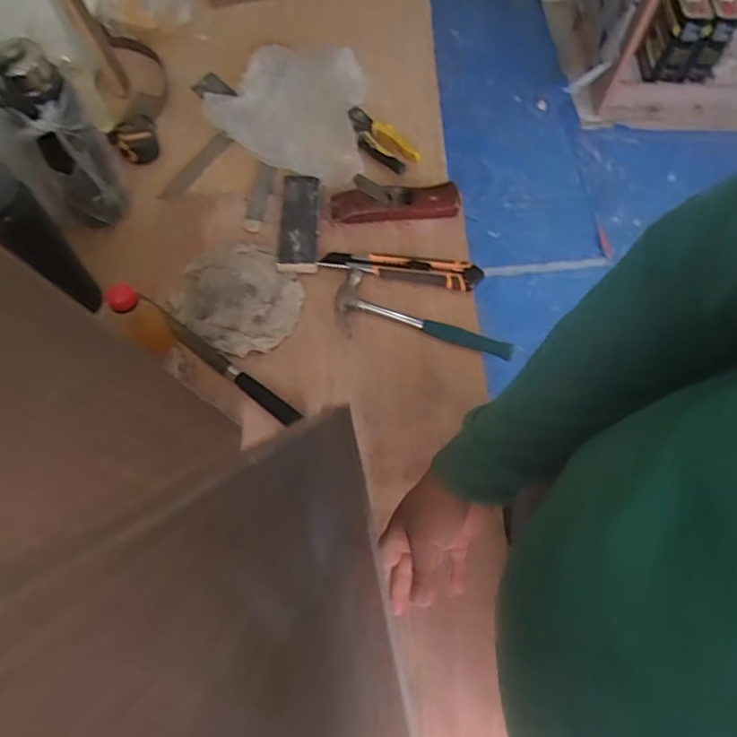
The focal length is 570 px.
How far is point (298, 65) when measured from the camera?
40.11 inches

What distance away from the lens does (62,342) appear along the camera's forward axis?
1.452ft

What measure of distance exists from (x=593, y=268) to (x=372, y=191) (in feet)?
2.986

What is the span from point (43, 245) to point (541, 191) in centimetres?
137.3

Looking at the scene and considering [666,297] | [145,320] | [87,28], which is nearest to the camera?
[666,297]

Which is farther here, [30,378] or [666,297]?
[30,378]

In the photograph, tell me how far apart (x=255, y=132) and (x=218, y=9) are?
37.9 cm

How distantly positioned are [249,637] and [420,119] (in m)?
0.964

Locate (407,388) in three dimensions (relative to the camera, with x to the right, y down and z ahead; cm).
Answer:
(5.2, 2.7, 76.7)

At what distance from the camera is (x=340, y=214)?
867 millimetres

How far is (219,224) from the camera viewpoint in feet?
2.874

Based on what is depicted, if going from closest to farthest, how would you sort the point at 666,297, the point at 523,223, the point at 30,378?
the point at 666,297
the point at 30,378
the point at 523,223

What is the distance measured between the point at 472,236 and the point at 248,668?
1520 millimetres

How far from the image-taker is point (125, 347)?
51.5 cm

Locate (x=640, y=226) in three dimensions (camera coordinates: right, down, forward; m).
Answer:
(0.757, -0.395, 1.598)

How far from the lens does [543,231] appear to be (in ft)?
5.286

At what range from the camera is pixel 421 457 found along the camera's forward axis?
72.6 centimetres

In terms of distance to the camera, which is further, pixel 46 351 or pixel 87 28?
pixel 87 28

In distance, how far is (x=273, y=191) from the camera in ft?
2.986

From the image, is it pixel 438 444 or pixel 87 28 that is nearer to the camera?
pixel 438 444

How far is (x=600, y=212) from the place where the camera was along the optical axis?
162.0cm

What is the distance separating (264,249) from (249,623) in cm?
70.8

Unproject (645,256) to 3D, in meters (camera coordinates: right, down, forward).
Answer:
(0.173, -0.070, 0.360)
